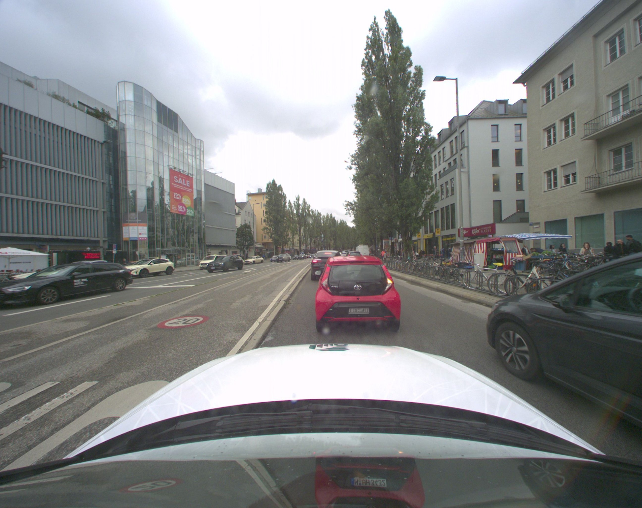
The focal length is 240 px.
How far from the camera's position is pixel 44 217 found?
89.9ft

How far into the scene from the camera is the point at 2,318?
6.75 m

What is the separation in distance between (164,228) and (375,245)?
39716 millimetres

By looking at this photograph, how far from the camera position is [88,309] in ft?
24.3

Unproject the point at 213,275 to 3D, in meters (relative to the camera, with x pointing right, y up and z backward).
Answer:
(-9.41, -1.86, -20.10)

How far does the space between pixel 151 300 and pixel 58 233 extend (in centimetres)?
3329

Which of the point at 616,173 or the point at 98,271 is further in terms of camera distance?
the point at 616,173

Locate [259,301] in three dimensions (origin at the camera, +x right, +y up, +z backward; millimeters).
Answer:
(-1953, -1434, -7108)

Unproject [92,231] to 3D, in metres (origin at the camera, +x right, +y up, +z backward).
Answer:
(-30.83, 2.73, -31.74)

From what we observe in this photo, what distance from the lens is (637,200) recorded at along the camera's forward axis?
15.6 meters

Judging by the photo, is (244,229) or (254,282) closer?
(254,282)

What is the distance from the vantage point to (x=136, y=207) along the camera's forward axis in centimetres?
3282

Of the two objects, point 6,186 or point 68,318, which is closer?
point 68,318

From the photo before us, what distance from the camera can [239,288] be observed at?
9.96m

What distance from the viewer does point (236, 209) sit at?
76400 mm

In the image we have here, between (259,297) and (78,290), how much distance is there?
8.00m

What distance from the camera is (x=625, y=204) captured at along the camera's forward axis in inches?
639

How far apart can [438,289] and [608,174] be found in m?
19.2

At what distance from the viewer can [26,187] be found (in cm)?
2590

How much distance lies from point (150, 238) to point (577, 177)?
48.3 m

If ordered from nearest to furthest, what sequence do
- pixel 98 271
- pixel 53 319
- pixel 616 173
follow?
pixel 53 319, pixel 98 271, pixel 616 173

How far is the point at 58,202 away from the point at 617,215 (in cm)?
5359

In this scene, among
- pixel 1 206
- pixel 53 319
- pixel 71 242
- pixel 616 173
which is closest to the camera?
pixel 53 319
